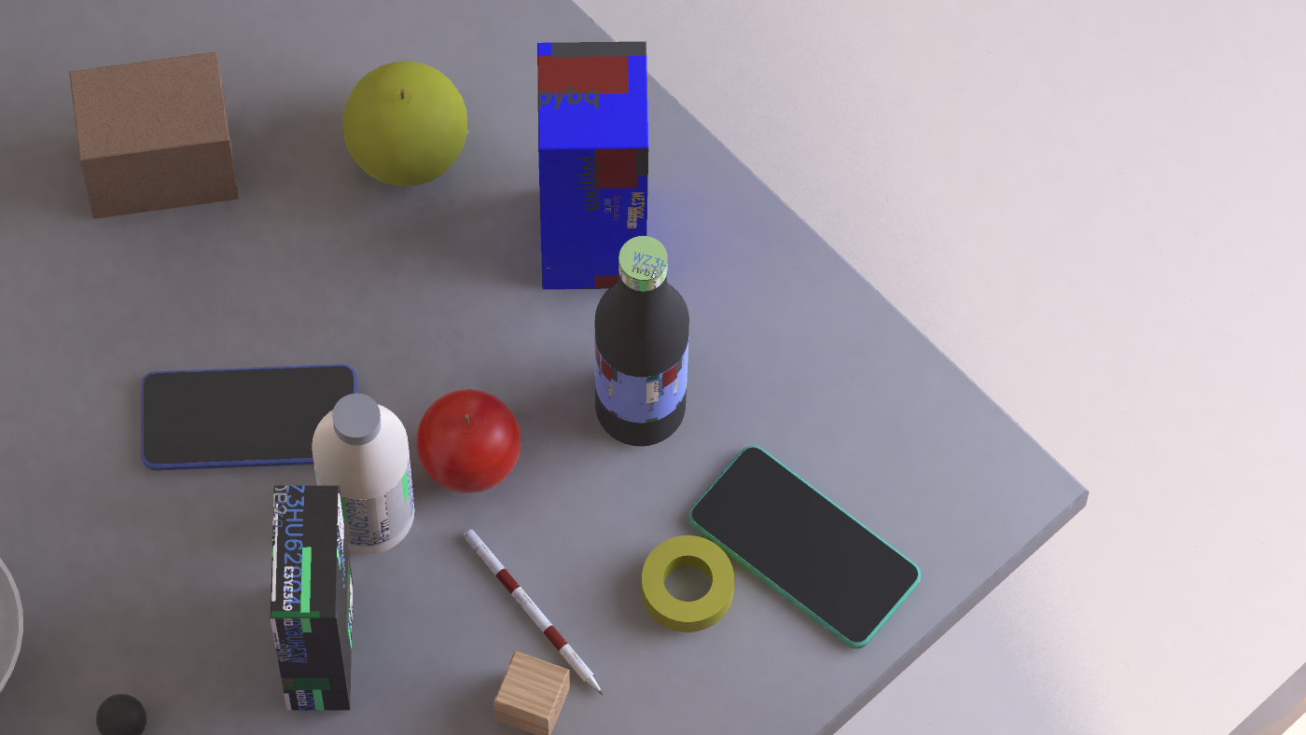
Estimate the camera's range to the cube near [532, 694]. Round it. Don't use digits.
three hundred centimetres
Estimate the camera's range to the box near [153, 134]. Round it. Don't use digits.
three hundred ten centimetres
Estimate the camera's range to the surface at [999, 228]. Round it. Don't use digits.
four hundred five centimetres
